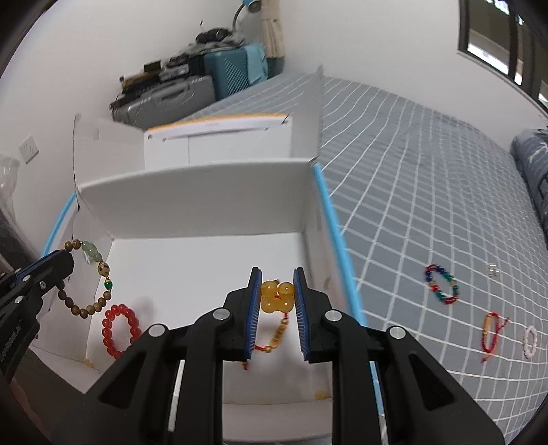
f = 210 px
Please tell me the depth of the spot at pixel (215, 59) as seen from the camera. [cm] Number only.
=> 71.1
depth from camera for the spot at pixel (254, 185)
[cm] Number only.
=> 22.9
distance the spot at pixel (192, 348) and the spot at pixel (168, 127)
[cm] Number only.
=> 47.7
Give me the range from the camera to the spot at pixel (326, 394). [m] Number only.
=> 0.160
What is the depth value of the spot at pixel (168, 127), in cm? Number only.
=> 39.1
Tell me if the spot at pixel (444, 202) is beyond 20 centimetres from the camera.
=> Yep.
